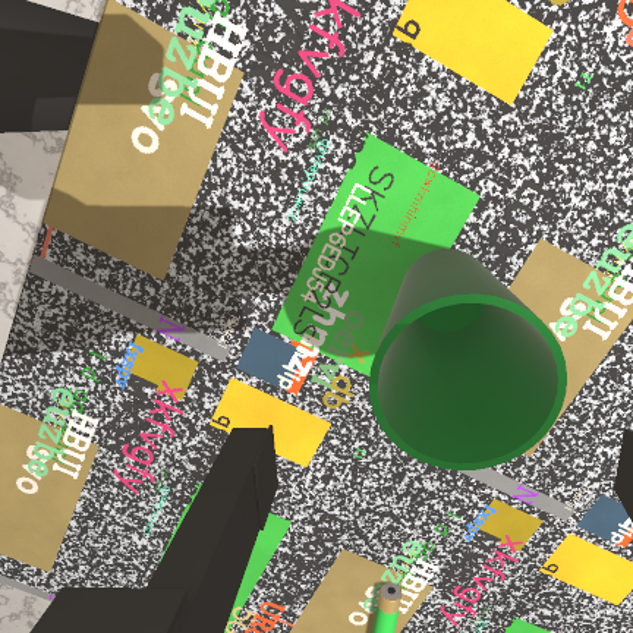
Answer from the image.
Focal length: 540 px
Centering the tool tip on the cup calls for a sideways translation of 19 mm to the right.
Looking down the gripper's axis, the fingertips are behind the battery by 148 mm.
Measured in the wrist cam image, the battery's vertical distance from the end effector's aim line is 226 mm down.
